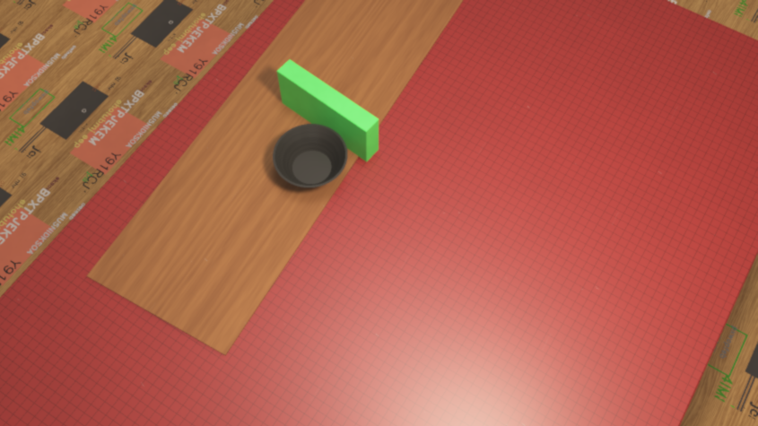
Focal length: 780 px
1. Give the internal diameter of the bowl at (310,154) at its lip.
roughly 8.9 cm
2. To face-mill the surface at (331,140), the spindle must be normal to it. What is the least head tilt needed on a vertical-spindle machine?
roughly 57 deg
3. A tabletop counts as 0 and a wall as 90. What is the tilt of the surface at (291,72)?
roughly 0 deg
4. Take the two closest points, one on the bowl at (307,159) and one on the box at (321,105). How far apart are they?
roughly 0.5 cm
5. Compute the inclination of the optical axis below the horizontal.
roughly 62 deg
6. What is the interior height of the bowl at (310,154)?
roughly 3.0 cm
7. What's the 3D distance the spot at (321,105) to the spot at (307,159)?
roughly 7.6 cm
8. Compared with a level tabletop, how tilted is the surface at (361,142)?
roughly 90 deg
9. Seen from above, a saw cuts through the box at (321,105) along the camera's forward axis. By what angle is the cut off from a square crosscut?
roughly 39 deg
